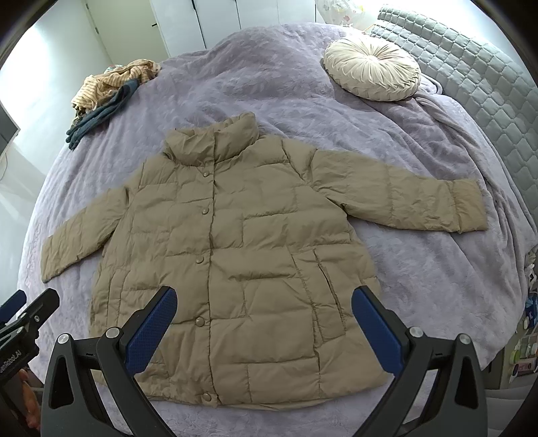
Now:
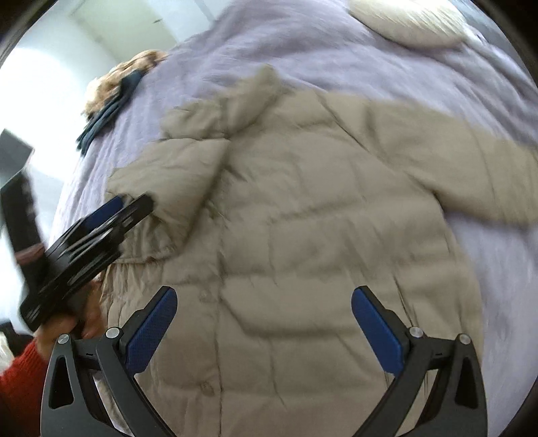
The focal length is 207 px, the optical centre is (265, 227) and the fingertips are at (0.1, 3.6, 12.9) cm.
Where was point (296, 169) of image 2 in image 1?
[259, 189]
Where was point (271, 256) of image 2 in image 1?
[243, 238]
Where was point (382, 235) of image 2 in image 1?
[307, 229]
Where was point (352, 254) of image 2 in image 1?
[289, 238]
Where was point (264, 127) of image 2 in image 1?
[241, 159]
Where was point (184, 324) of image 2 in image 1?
[185, 278]
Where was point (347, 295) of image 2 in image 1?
[286, 258]
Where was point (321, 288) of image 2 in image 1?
[271, 254]
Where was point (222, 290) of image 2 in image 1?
[211, 256]
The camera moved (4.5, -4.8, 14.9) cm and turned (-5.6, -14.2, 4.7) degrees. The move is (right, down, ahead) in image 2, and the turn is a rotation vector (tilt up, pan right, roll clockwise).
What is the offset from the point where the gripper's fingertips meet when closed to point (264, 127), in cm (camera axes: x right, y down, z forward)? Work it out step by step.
Match in image 1: (241, 159)
Lens distortion: small
Without the rotation = (241, 159) rotated by (5.6, 14.2, -4.7) degrees = (286, 136)
Shift in x = 286 - 264 = 22 px
Pixels from centre = 286 - 265 = 21 px
Depth = (focal length · move right - pixels from centre · move ahead) / shift = (207 · 4.5 - 21 · 14.9) / 22 = (931.5 - 312.9) / 22 = 618.6 / 22 = 28.1 cm
Right of the camera ≈ -0.1 cm
Down from the camera ≈ -14.9 cm
Offset = (right, down, depth) - fingertips = (-0.1, -14.9, 28.1) - (0.1, 3.6, 12.9) = (-0.2, -18.5, 15.2) cm
Is that point where the fingertips would close? no
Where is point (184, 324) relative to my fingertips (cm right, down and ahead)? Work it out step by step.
Match in image 1: (185, 278)
Lens distortion: too large to triangulate
Estimated depth ≈ 19.6 cm
Right of the camera ≈ -8.8 cm
Down from the camera ≈ 10.5 cm
Offset = (right, down, depth) - fingertips = (-8.8, 10.5, 19.6) - (0.1, 3.6, 12.9) = (-8.9, 6.9, 6.7) cm
Is that point where the fingertips would close? no
